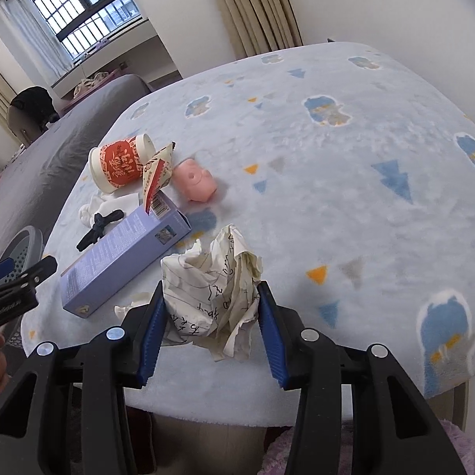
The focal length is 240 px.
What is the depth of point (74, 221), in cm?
34.2
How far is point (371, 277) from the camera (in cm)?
14.0
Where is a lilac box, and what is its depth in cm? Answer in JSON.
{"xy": [142, 237], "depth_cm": 20.2}
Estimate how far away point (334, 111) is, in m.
0.25
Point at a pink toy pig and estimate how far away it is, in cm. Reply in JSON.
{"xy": [194, 181], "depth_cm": 23.0}
